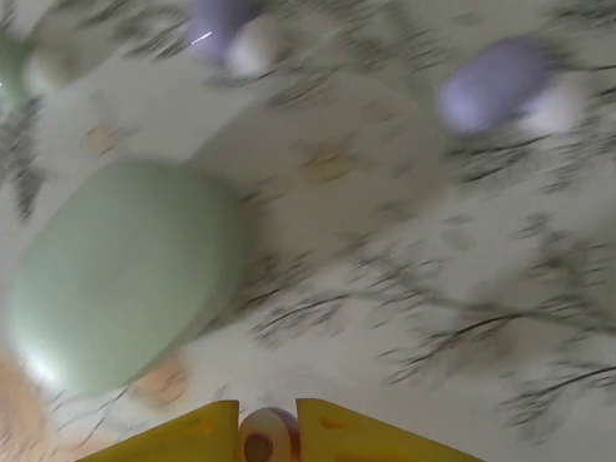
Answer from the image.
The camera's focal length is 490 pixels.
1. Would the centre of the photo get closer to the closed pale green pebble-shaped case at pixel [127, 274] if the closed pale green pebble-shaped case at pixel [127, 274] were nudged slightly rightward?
Yes.
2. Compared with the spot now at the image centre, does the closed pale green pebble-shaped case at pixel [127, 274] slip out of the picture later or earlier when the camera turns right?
Earlier.
